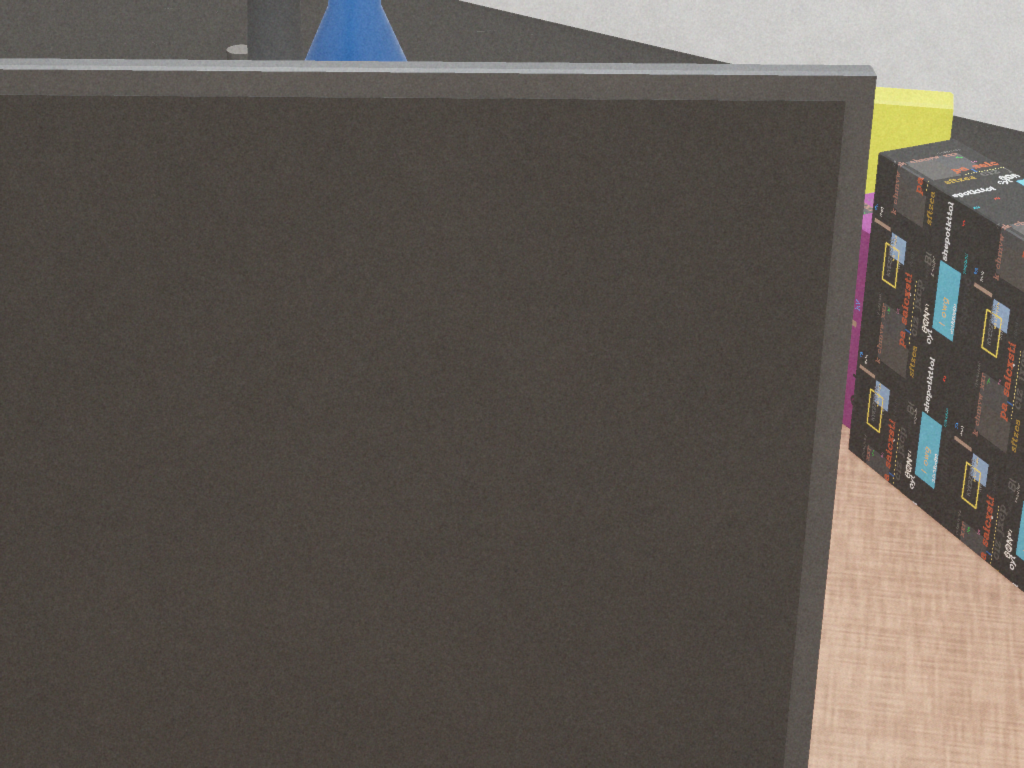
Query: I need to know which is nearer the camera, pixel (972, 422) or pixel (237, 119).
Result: pixel (237, 119)
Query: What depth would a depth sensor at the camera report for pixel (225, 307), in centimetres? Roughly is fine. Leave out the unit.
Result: 68
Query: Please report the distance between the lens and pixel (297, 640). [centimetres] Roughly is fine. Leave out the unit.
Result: 74
